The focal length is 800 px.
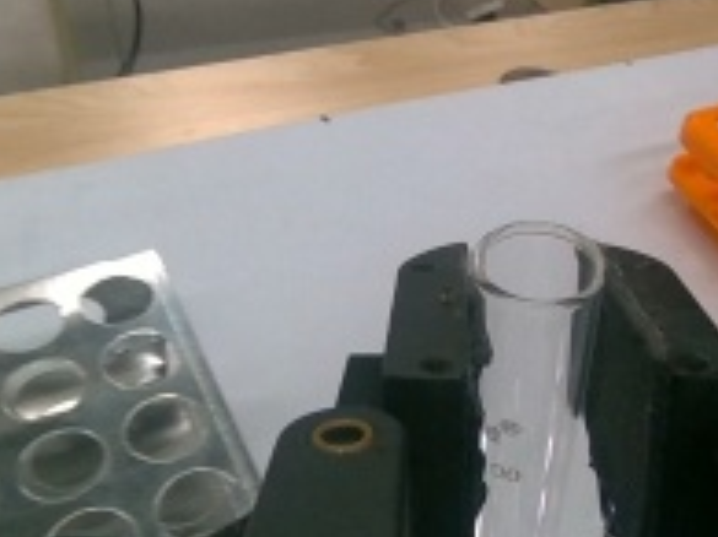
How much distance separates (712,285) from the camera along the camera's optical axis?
13.39 inches

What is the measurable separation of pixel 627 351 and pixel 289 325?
0.235m

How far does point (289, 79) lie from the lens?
0.480 m

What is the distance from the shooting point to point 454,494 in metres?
0.082

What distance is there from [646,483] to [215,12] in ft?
6.340

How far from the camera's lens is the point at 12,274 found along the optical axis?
12.99 inches

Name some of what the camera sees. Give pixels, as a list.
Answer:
- glass tube [521,428]

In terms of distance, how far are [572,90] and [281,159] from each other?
0.178 m

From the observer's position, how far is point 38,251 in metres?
0.340

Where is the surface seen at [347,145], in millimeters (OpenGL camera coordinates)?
(-4, 61, -402)

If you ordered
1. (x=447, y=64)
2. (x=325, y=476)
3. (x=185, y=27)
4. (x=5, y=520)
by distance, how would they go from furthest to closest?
1. (x=185, y=27)
2. (x=447, y=64)
3. (x=5, y=520)
4. (x=325, y=476)

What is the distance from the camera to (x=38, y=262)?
13.19 inches

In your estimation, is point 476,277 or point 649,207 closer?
point 476,277

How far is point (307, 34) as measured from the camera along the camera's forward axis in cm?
183.5

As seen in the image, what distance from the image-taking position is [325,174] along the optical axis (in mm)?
385

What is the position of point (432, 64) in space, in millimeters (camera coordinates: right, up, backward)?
(48, 127, -501)

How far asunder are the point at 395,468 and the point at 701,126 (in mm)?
325

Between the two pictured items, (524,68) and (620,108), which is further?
(524,68)
